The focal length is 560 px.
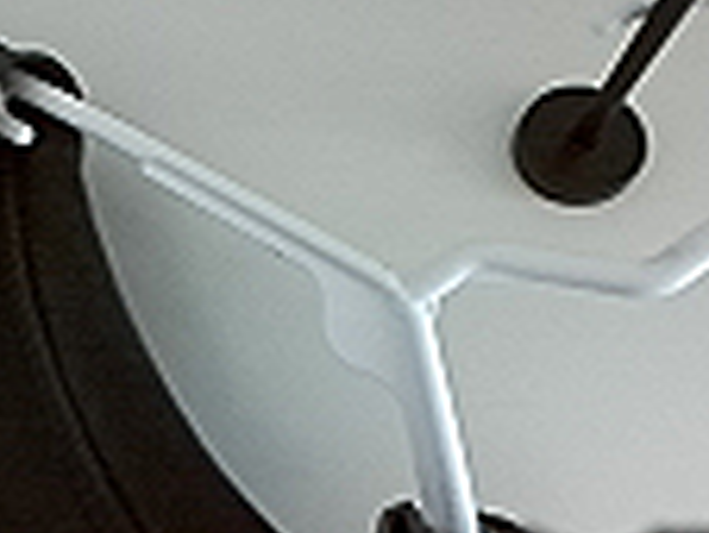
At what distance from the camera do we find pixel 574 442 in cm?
16.8

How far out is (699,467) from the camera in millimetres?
166

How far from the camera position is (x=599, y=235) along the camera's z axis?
184mm

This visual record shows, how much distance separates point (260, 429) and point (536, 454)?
3.55 inches

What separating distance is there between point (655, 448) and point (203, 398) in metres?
0.143

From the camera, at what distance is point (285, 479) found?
0.187 metres

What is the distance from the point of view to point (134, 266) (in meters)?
0.193

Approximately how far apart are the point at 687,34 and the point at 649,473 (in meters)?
0.148

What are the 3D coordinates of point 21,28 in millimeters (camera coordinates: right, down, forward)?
(-131, -94, 220)

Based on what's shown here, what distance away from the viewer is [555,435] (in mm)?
169

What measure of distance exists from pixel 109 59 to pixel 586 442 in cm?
21.3

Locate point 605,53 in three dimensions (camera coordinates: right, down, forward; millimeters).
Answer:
(86, -73, 200)

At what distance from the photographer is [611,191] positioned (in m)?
0.183

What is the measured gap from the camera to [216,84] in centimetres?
20.7
